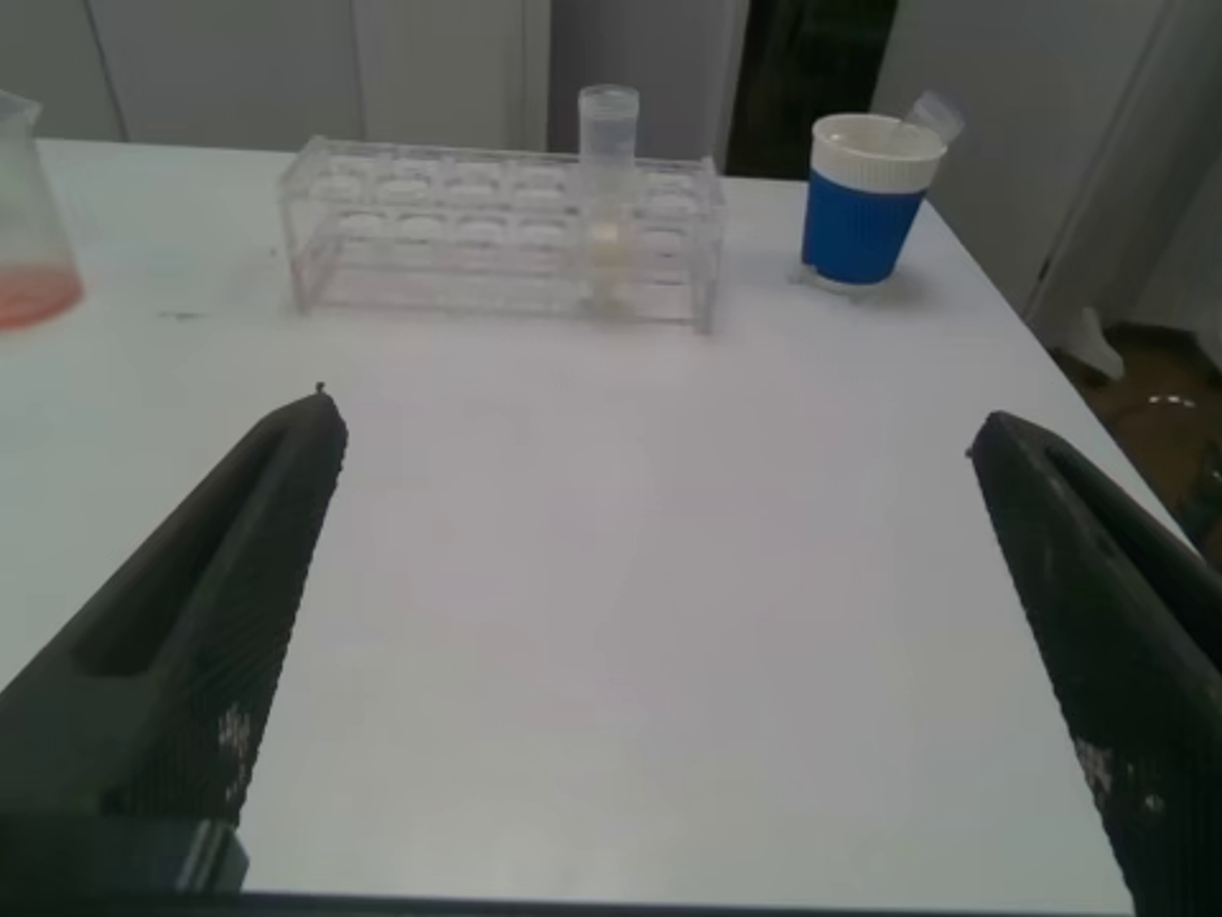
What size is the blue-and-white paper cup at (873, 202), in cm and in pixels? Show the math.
True size: about 10.2 cm
Edges: (866, 283), (881, 116)
Size in pixels = sqrt((881 - 866)^2 + (283 - 116)^2) = 168 px
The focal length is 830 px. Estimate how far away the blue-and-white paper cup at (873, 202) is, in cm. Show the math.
Distance = focal length * true size / size in pixels = 830 * 10.2 / 168 = 50.4 cm
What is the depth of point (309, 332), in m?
0.455
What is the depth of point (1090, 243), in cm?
155.2
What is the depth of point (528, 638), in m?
0.307
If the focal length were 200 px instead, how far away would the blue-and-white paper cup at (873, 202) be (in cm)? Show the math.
Distance = focal length * true size / size in pixels = 200 * 10.2 / 168 = 12.1 cm
